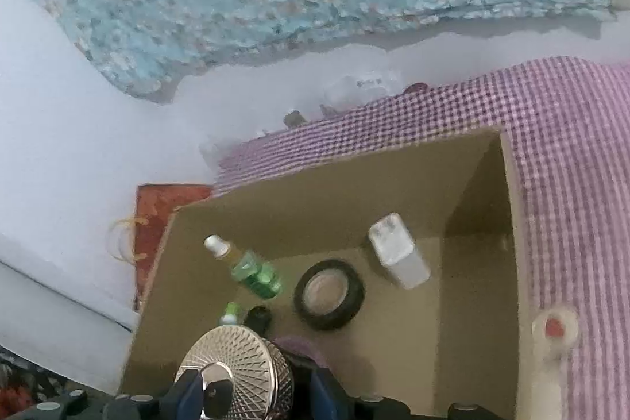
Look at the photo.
- What gripper opening do I need for the white charger?
- About 30 mm across.
- What's the spatial distance between the white charger near (398, 257) and the jar near (237, 392)?
- About 210 mm, straight-line.
- Tell me the distance between the camera and the jar.
- The camera is 131 mm from the jar.
- What's the depth of the purple checked cloth in this frame?
- Depth: 243 mm.
- So how far away from us is the white charger in this picture?
- About 303 mm.
